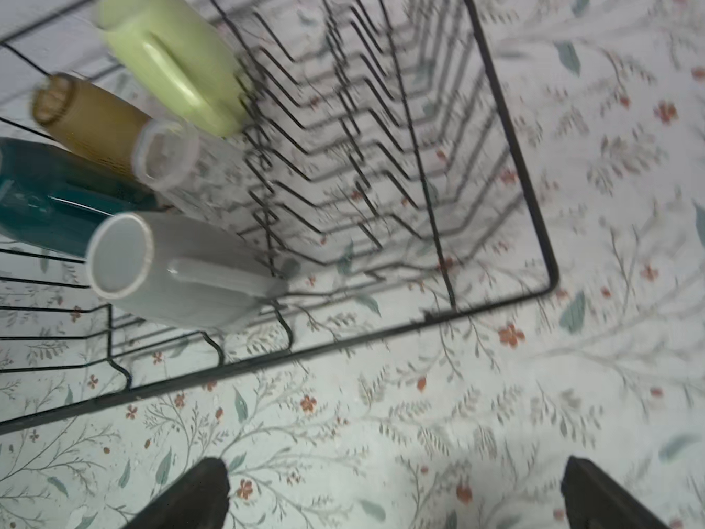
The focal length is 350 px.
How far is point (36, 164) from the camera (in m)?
0.267
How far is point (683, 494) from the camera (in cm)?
23.5
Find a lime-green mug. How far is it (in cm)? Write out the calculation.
Pixel: (161, 39)
Opposite edges: (145, 86), (207, 22)
Size in the image = √((207 − 145)² + (86 − 22)²) = 89 px
Real size ≈ 7.3 cm
Depth = focal length × real size / size in the image = 350 × 7.3 / 89 = 28.7 cm
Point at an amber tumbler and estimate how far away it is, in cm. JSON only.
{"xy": [88, 120], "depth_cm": 31.8}
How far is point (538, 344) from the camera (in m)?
0.274
